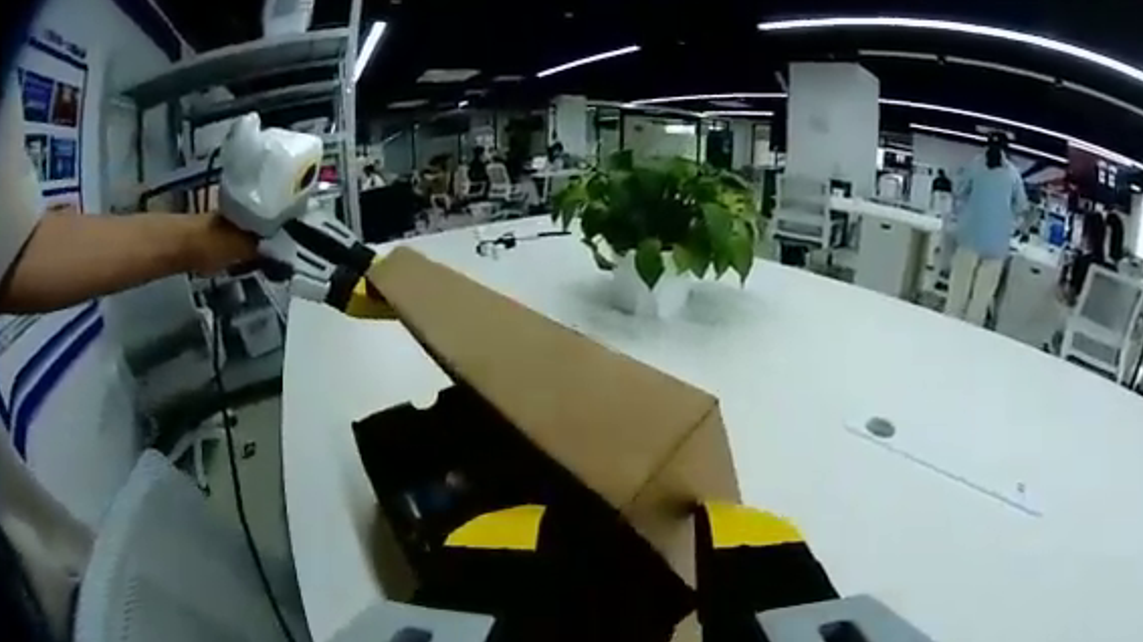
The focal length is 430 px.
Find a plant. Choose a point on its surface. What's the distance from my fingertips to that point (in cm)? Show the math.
Where the fingertips would meet: at (657, 493), depth ≈ 12.8 cm
Plant: at (681, 206), depth ≈ 65.0 cm
Forward = object depth − fingertip depth = 65.0 − 12.8 = 52.2 cm
Right of the fingertips ≈ 8.2 cm
Down from the fingertips ≈ -23.3 cm
Distance = √(forward² + right² + down²) = √(52.2² + 8.2² + (-23.3)²) = 57.7 cm
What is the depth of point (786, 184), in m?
3.177
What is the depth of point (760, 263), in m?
1.127
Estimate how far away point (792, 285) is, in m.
0.958
